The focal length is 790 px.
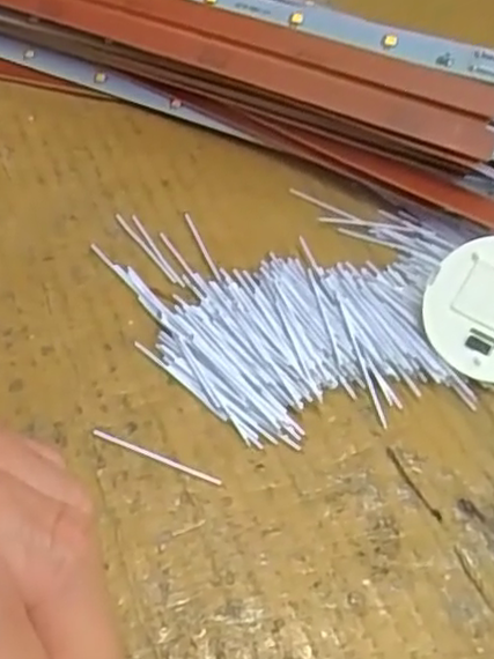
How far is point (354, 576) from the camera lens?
0.590ft

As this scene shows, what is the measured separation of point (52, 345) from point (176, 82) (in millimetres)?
110

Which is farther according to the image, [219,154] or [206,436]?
[219,154]

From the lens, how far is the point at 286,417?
0.20 metres

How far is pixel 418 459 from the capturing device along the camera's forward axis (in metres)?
0.20

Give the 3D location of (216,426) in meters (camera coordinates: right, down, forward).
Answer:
(-0.008, 0.025, 0.204)

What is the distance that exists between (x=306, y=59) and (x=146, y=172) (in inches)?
2.46

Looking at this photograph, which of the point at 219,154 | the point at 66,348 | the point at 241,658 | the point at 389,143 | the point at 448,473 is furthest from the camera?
the point at 219,154

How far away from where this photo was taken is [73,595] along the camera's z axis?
0.411 ft

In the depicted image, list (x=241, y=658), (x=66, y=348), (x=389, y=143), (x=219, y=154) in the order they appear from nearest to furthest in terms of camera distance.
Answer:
(x=241, y=658) < (x=66, y=348) < (x=389, y=143) < (x=219, y=154)

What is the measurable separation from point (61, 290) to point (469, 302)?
0.12m

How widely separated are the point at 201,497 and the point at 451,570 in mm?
61

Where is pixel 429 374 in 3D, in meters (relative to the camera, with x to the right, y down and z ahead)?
(0.049, 0.012, 0.212)

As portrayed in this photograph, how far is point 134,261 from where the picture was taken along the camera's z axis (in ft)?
0.80

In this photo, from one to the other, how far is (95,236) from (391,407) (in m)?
0.11

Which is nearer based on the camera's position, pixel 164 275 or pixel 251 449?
pixel 251 449

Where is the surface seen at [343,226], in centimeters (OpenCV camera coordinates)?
(3.0, -3.3, 25.3)

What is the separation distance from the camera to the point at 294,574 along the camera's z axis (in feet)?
0.59

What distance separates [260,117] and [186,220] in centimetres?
4.5

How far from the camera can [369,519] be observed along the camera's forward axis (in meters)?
0.19

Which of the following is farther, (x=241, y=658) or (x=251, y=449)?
(x=251, y=449)

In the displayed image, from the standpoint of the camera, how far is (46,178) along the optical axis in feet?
0.87

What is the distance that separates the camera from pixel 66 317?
227 mm
